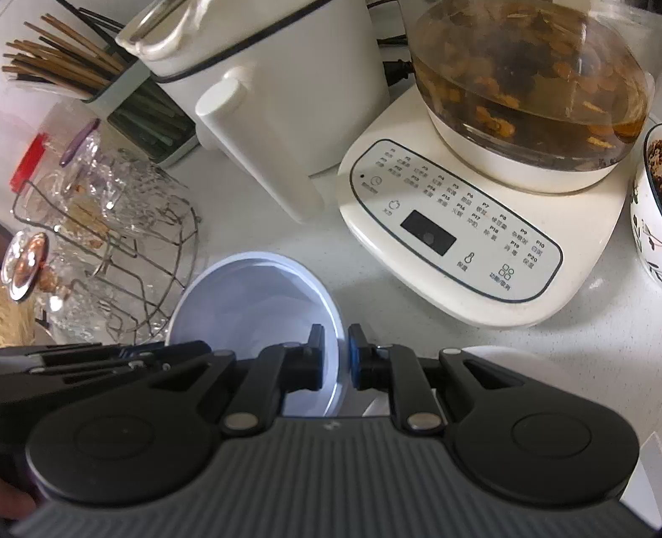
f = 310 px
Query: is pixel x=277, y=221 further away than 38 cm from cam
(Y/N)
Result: N
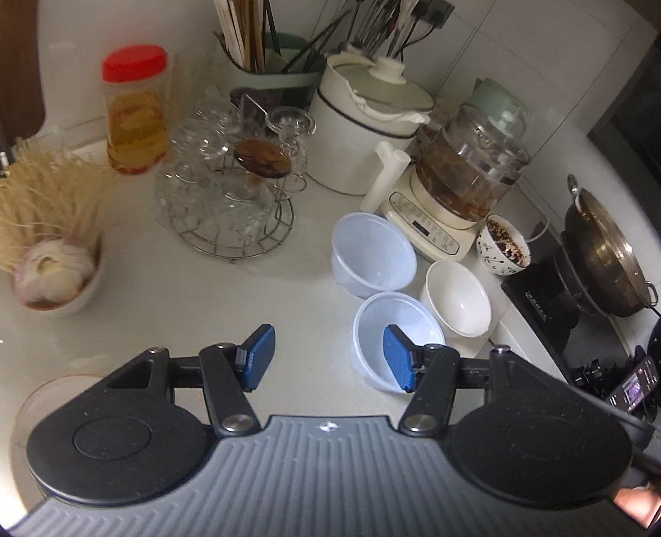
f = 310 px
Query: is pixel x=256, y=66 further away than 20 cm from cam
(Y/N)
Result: Y
